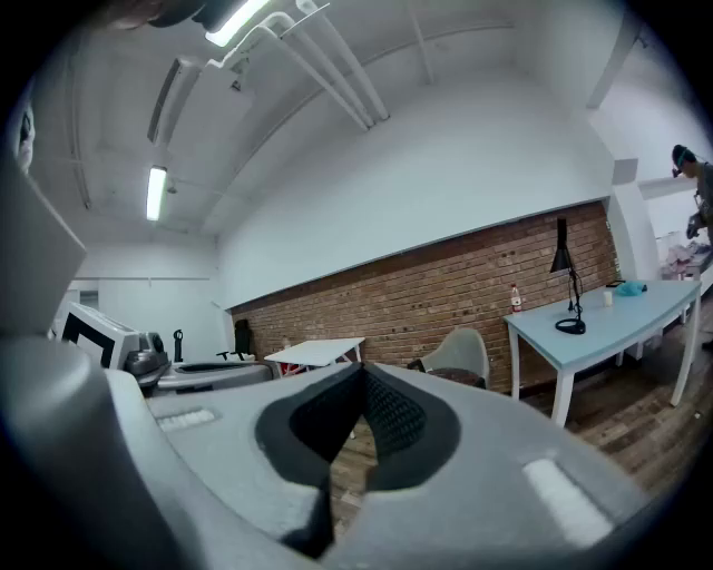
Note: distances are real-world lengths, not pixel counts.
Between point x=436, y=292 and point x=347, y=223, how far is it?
0.97 metres
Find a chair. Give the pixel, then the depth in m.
x=459, y=356, 0.95 metres
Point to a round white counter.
not in this picture
